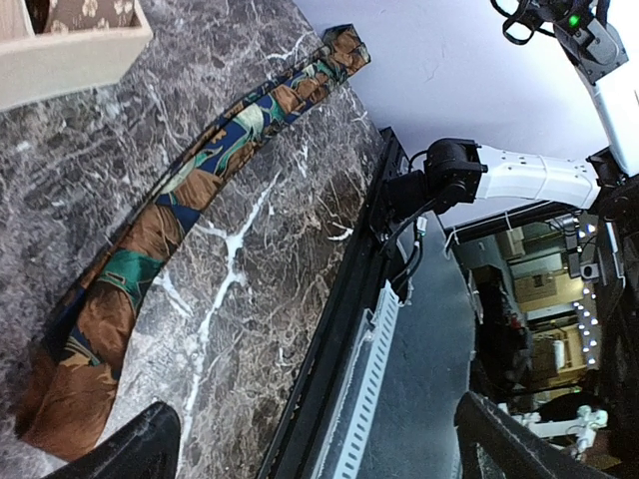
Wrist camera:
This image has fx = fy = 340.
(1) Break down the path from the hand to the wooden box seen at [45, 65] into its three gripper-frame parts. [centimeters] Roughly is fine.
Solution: Left by 14 centimeters, then up by 12 centimeters, then forward by 9 centimeters.
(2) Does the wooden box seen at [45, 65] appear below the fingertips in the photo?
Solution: No.
